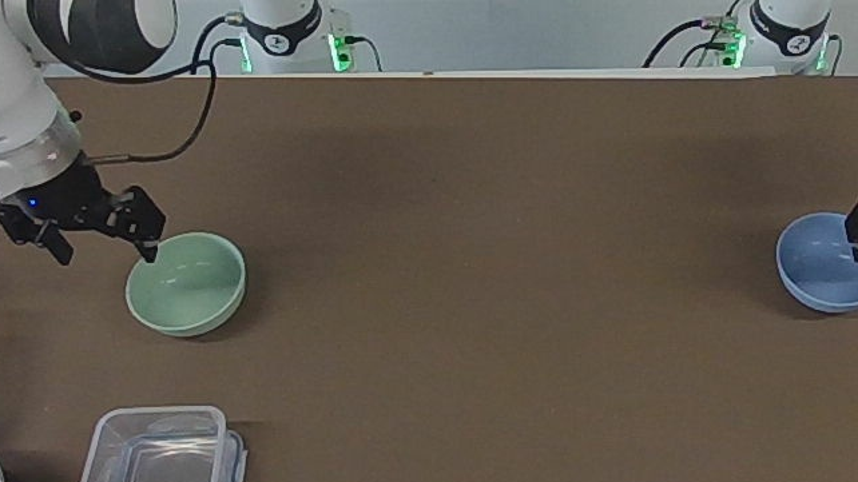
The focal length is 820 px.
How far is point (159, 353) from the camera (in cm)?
96.7
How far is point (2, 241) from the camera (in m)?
1.052
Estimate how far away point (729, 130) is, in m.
1.199
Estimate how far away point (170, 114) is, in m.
1.190
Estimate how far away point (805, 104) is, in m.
1.217
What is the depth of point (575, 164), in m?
1.147
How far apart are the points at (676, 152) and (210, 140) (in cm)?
66.3
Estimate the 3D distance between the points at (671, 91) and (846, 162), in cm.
27.3
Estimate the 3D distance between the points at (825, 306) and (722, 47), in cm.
61.7
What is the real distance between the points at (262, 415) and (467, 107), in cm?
52.7
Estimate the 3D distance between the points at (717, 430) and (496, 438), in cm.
24.9
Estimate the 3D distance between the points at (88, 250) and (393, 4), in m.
1.040
